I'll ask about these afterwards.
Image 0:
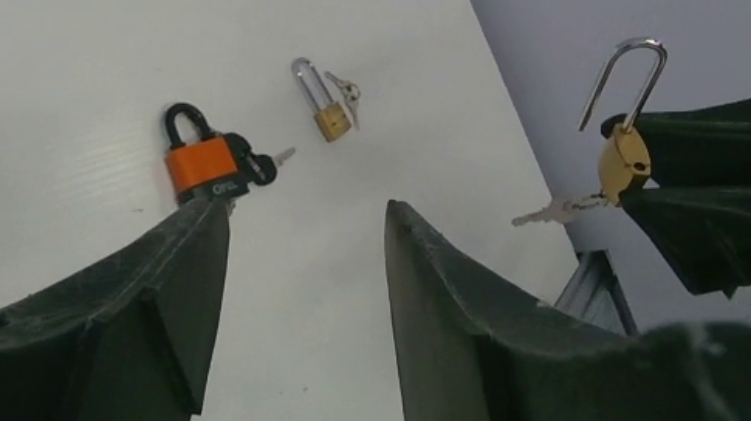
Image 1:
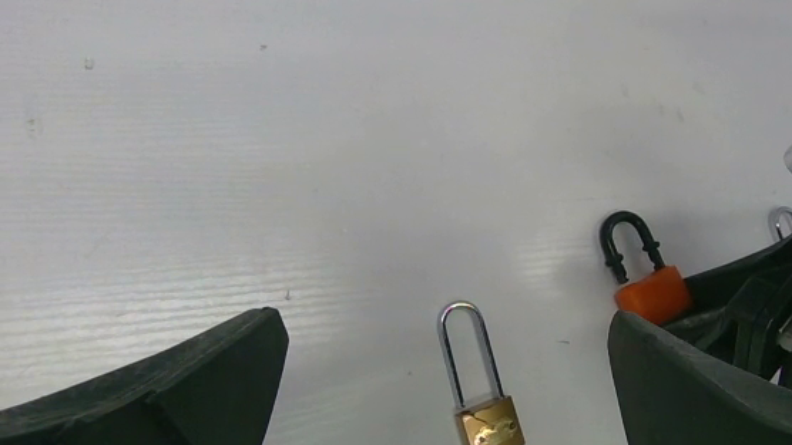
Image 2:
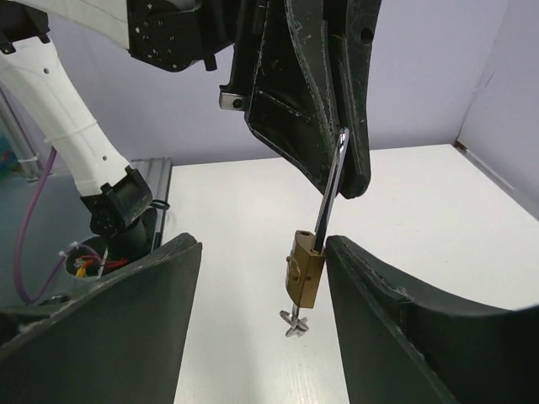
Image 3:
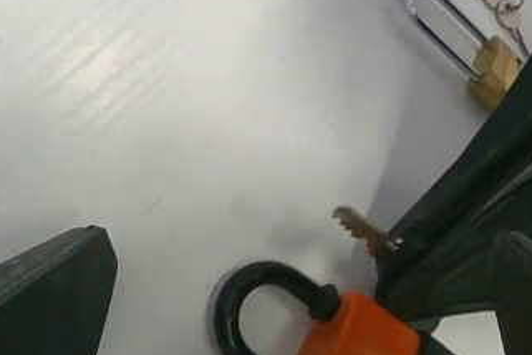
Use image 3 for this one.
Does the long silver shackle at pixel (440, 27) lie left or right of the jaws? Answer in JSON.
{"answer": "right"}
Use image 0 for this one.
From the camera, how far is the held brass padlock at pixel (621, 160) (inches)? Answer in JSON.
{"answer_in": 10.6}
